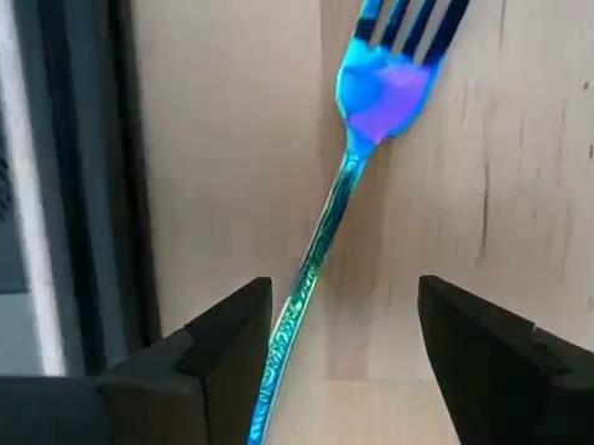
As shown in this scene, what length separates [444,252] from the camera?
0.361ft

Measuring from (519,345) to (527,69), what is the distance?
0.072m

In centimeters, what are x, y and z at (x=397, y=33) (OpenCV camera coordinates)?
(2.6, -4.8, 10.0)

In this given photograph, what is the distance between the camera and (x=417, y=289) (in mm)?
113

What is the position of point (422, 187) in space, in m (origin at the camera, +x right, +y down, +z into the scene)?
(0.034, -0.010, 0.108)

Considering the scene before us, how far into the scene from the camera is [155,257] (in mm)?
122

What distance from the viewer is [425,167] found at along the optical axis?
0.350 feet

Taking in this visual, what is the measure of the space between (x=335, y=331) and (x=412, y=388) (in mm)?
29

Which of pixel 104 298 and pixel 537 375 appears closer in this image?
pixel 537 375

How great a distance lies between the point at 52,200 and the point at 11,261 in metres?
0.024

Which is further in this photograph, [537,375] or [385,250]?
[385,250]

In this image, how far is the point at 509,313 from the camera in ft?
0.255

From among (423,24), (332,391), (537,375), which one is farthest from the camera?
(332,391)

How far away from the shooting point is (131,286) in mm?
117

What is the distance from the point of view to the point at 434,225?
109 mm

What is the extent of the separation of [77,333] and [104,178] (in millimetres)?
45

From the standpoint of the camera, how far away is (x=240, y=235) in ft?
0.384
